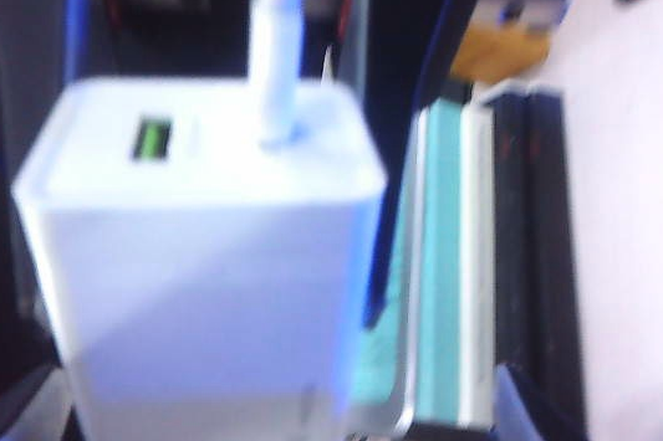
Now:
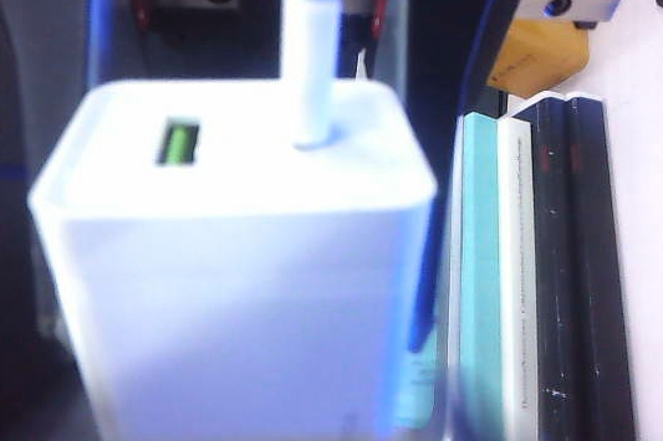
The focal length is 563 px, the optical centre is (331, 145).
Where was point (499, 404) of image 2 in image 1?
[455, 379]
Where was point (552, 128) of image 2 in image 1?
[513, 120]
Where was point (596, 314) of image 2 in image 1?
[549, 294]
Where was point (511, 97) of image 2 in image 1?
[477, 88]
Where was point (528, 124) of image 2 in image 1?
[490, 114]
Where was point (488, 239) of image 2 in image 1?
[449, 222]
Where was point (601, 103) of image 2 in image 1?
[558, 99]
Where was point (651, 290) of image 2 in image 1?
[601, 271]
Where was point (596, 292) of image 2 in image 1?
[550, 273]
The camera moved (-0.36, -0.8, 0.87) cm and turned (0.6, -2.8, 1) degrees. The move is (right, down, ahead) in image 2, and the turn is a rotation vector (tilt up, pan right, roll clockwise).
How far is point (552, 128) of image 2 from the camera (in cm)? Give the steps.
Match in image 1: (513, 120)
Lens distortion: small
With the camera's turn undone = (513, 120) rotated by (-0.6, 2.8, -1) degrees = (543, 122)
Parallax in x = 543 - 552 = -9 px, too small to triangulate
Depth ≈ 46.2 cm
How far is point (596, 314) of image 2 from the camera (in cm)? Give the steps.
Match in image 1: (549, 294)
Lens distortion: small
With the camera's turn undone = (549, 294) rotated by (-0.6, 2.8, -1) degrees = (585, 299)
Parallax in y = 299 - 314 = -15 px
Pixels from centre = 299 - 145 = 154 px
Depth = (focal length * move down - pixels from centre * move ahead) / parallax = (563 * (-0.8) - 154 * 0.87) / (-15) = (-450.4 - 133.98) / (-15) = -584.38 / (-15) = 39.0 cm
